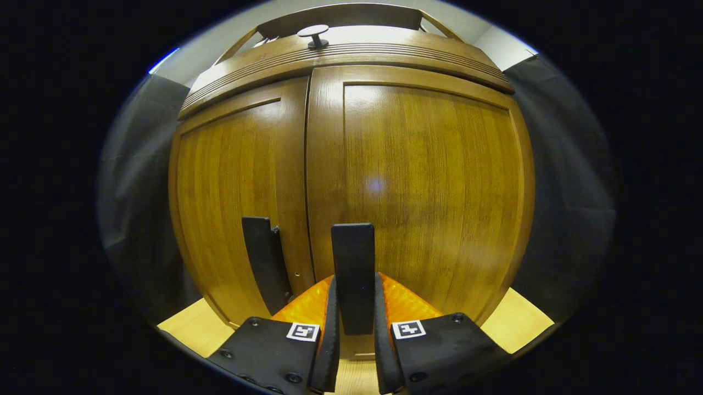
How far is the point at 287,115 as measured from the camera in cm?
16.1

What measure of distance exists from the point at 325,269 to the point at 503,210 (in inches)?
8.88

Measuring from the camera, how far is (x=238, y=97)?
0.161m

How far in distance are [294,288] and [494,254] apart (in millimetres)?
259

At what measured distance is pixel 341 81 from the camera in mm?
149

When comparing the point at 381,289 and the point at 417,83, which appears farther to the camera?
the point at 417,83

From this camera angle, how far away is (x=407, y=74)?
137mm

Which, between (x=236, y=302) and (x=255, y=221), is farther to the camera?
(x=236, y=302)

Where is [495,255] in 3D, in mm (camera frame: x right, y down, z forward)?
(186, 80, 163)

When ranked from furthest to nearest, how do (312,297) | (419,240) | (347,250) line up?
(419,240) → (347,250) → (312,297)

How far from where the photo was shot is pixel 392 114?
152 millimetres

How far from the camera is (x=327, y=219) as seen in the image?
16.9 centimetres

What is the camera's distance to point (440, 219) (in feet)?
0.540

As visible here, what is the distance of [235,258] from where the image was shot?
18.7 centimetres

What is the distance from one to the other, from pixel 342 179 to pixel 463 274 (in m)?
0.193

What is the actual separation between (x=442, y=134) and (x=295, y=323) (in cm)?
20.8

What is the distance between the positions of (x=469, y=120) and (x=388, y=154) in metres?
0.108

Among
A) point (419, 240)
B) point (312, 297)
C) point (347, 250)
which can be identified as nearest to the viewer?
point (312, 297)

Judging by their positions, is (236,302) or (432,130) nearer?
(432,130)

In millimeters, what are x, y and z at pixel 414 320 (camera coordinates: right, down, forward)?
(33, 72, 70)

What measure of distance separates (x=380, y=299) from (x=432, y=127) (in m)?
0.177

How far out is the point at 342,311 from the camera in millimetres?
127

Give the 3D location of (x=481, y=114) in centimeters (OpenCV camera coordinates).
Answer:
(14.9, -11.5, 13.9)
